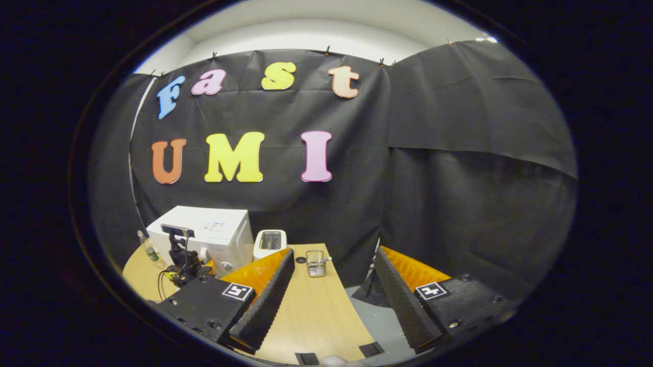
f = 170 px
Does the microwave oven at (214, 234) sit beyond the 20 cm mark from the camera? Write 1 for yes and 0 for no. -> 1
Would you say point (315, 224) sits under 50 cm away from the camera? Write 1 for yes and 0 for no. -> 0
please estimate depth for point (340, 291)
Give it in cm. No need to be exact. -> I'd say 47 cm.
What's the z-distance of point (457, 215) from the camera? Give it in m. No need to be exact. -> It's about 0.53 m away.
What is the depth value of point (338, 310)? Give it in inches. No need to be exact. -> That's 15 in.
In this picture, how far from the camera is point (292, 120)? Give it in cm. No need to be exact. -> Depth: 85 cm.
